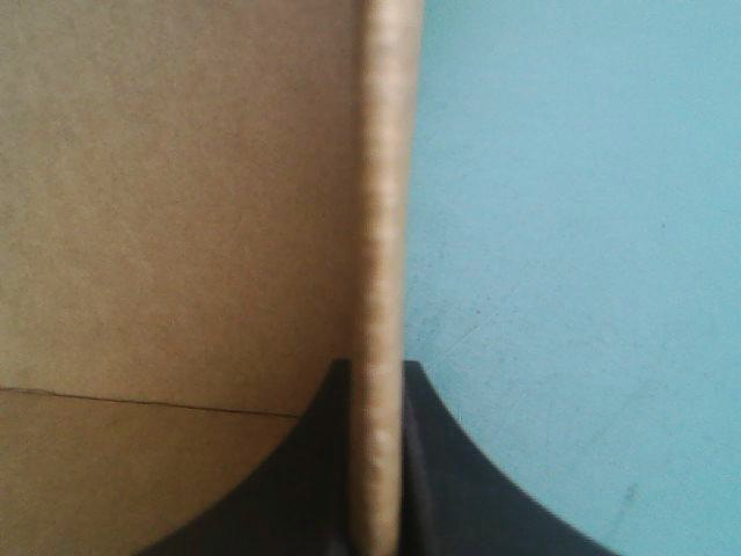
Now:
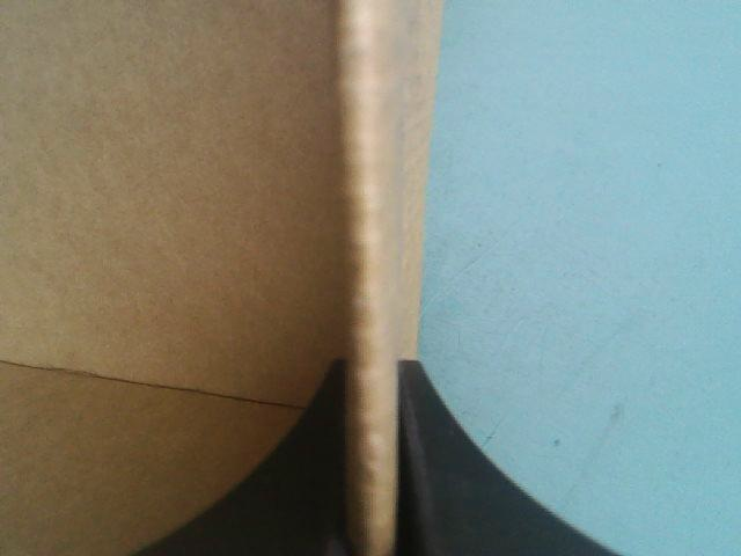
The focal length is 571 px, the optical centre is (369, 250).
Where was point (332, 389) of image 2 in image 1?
on the gripper
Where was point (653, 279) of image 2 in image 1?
[663, 347]
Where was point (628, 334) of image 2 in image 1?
[639, 407]
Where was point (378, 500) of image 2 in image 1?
moved
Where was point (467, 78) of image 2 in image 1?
[461, 139]
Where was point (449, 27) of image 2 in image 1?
[442, 89]
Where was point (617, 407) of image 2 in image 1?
[632, 488]
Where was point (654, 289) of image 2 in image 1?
[665, 357]
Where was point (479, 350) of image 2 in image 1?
[481, 426]
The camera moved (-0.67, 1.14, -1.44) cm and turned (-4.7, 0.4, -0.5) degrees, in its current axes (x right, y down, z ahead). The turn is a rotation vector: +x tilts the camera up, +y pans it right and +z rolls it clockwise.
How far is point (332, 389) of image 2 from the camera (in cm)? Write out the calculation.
In image 1: it moves with the camera, so can't triangulate
Depth by eye ≈ 10.3 cm
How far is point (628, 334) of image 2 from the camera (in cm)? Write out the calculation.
In image 1: (639, 407)
Lens distortion: small
Corrected for the turn = (639, 407) rotated by (4.7, -0.4, 0.5) degrees = (628, 359)
Disparity in y = 359 - 334 = 25 px
Pixels from centre = 359 - 250 = 109 px
Depth = (focal length · move down - pixels from centre · move ahead) / disparity = (571 · 1.14 - 109 · (-1.44)) / 25 = (650.94 - (-156.96)) / 25 = 807.9 / 25 = 32.3 cm
